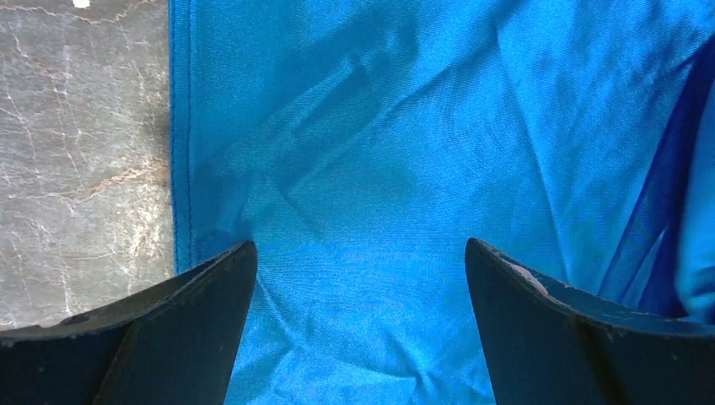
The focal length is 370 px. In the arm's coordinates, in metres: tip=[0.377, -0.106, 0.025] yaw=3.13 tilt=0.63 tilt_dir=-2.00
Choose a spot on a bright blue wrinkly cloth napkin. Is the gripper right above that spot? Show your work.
Bright blue wrinkly cloth napkin: at (395, 128)
Spot straight below the gripper: (348, 233)
Offset right in the image ≈ 0.022 m
Offset up in the image ≈ 0.046 m
Image right, in the arm's axes = (cos(yaw), sin(yaw)) = (cos(3.13), sin(3.13)) = (-1.000, 0.012)
Image up, in the arm's axes = (-sin(yaw), cos(yaw)) = (-0.012, -1.000)
Move = offset right * image right + offset up * image up = 0.022 * (-1.000, 0.012) + 0.046 * (-0.012, -1.000) = (-0.023, -0.046) m
New position = tip + move = (0.377, -0.106) + (-0.023, -0.046) = (0.354, -0.152) m
Distance to move = sqrt((-0.023)^2 + (-0.046)^2) = 0.051 m
Lined up (within 0.02 m)? 0.051 >= 0.02, so no
